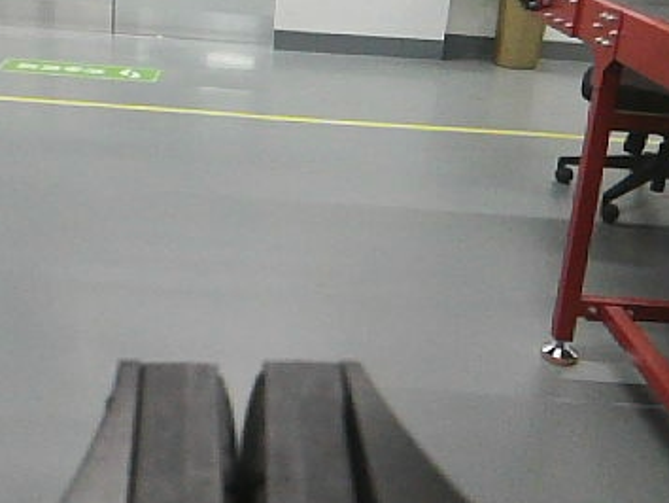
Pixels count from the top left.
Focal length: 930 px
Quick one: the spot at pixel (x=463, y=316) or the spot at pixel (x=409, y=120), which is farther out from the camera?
spot at pixel (x=409, y=120)
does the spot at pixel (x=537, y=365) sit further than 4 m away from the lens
No
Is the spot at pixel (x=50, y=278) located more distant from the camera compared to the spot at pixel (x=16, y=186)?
No
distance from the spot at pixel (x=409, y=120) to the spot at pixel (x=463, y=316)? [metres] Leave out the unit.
1.78
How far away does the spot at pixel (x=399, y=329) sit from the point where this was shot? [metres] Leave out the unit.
2.20
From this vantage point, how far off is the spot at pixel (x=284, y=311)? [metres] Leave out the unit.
2.21
